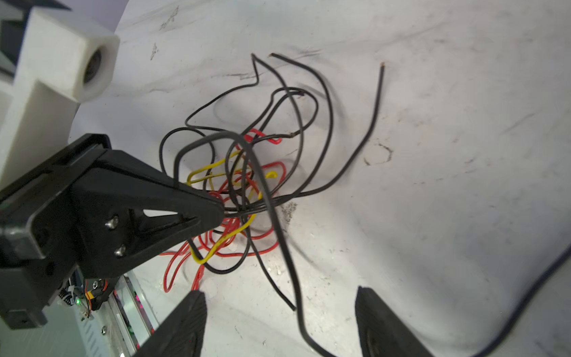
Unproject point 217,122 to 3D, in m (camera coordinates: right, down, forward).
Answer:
(-0.080, -0.061, 0.262)

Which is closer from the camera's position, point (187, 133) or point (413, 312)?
point (413, 312)

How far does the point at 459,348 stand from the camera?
0.143 m

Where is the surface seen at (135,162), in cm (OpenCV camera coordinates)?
(-9.9, -1.0, 14.7)

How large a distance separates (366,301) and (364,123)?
0.445 ft

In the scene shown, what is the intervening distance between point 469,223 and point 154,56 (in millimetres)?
433

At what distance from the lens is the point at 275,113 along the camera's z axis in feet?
0.747

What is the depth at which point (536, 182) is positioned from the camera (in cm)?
13.8

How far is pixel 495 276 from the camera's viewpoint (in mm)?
141

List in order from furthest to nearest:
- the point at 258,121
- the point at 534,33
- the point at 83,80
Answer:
the point at 258,121 → the point at 534,33 → the point at 83,80

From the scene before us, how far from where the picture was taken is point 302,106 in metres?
0.215

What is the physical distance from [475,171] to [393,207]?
0.174 ft

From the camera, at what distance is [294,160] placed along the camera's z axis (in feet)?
0.689

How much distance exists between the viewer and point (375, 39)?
193 millimetres

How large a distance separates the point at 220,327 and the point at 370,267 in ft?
0.492

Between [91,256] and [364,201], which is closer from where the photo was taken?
[91,256]

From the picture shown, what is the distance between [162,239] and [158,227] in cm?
1.4

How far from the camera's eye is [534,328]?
13.1 cm

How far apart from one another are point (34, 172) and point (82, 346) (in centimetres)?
33.5

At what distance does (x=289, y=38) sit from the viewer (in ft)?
0.766

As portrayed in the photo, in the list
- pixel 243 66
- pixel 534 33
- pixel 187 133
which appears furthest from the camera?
pixel 187 133

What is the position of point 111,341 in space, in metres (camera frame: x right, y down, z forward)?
(-0.219, 0.191, 0.286)

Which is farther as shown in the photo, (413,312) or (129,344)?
(129,344)
